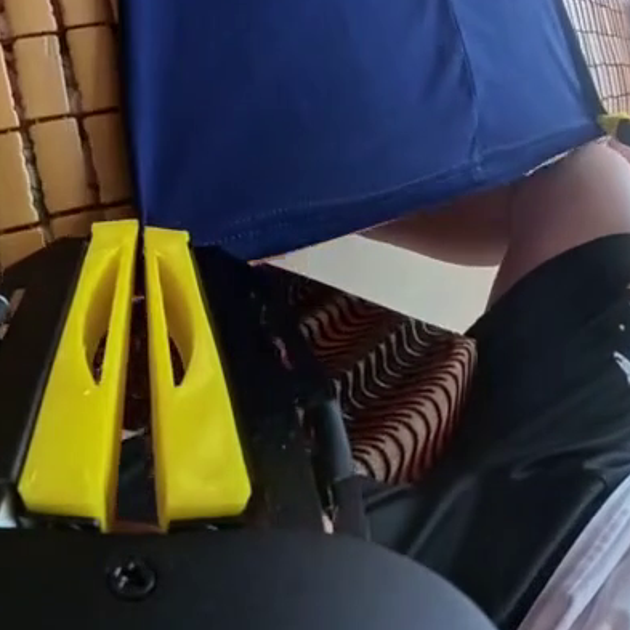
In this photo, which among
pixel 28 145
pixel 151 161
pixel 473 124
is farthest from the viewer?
pixel 473 124

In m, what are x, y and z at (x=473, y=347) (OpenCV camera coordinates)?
(0.153, 0.034, 0.438)

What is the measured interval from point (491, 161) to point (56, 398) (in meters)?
0.369

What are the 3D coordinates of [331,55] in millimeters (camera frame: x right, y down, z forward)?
(18, -148, 241)

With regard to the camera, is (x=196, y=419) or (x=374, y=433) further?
(x=374, y=433)

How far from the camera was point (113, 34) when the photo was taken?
0.168 metres

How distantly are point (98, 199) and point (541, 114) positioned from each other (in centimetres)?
41.3

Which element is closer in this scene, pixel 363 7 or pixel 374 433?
pixel 363 7

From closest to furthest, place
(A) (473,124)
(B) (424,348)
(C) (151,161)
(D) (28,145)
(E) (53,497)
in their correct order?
1. (E) (53,497)
2. (D) (28,145)
3. (C) (151,161)
4. (A) (473,124)
5. (B) (424,348)

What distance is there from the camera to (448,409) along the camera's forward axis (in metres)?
0.403

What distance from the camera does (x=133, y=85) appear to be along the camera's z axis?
17.5cm

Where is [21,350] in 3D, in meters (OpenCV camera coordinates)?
(-0.052, 0.009, 0.071)

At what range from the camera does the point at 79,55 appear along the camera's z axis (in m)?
0.161

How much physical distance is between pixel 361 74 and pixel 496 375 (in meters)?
0.293

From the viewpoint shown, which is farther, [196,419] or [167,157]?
[167,157]

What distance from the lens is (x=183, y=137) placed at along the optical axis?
199 mm

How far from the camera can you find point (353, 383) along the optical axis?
1.404ft

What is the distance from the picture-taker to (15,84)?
5.78 inches

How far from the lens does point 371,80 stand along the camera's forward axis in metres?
0.262

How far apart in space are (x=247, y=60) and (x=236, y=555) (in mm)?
226

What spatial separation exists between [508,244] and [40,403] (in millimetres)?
610

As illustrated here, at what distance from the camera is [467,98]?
1.048 feet

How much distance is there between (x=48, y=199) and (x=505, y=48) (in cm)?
39.0
